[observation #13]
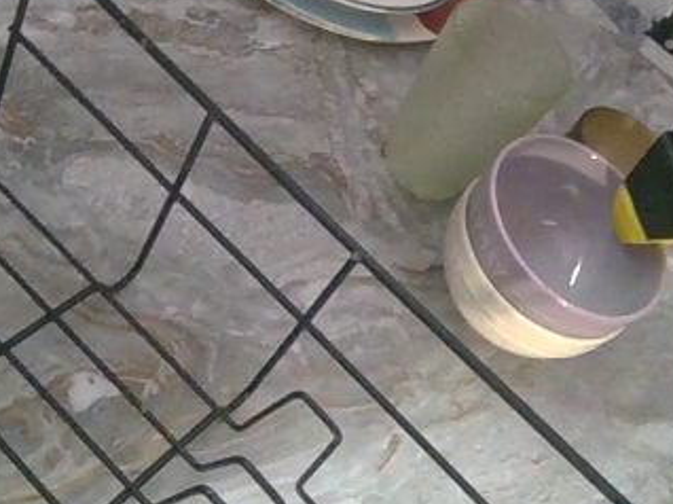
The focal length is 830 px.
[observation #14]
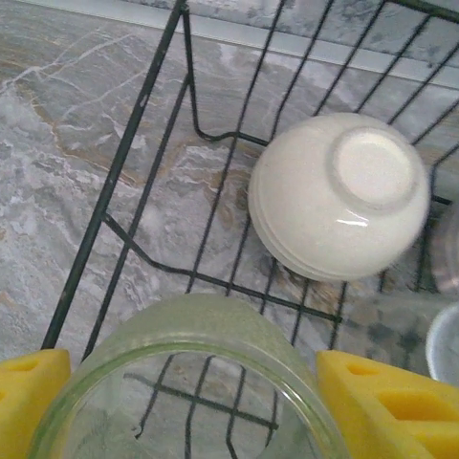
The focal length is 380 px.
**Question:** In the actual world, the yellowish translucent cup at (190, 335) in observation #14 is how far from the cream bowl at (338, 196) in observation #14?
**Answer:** Roughly 16.5 cm

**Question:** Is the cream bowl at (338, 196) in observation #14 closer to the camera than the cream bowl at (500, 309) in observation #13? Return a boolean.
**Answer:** True

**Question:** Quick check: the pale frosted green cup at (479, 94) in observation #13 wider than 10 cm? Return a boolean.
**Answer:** False

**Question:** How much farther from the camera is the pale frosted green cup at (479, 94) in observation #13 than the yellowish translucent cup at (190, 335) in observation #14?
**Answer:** 39.3 cm

